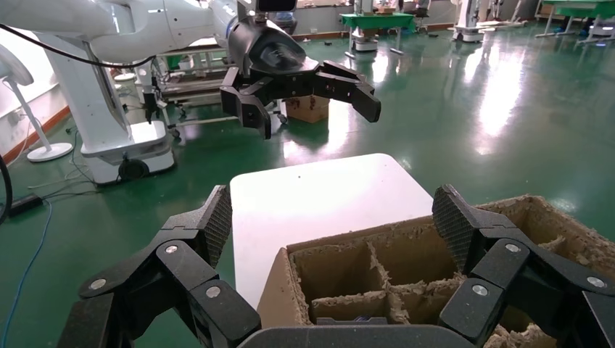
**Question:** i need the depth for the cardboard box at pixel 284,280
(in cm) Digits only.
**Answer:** 37.0

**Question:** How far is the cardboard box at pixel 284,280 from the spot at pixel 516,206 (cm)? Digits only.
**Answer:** 35.7

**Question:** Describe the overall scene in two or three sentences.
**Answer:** Black gripper fingers frame the view of a white surface and an open, divided cardboard box in a large indoor space. Another robot arm with a black gripper reaches in from the upper left. Behind it are a shiny floor, green-topped tables and assorted equipment.

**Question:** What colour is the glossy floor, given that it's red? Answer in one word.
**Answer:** Green

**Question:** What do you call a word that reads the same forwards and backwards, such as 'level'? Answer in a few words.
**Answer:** A palindrome

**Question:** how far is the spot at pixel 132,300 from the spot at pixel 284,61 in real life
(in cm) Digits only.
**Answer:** 32.5

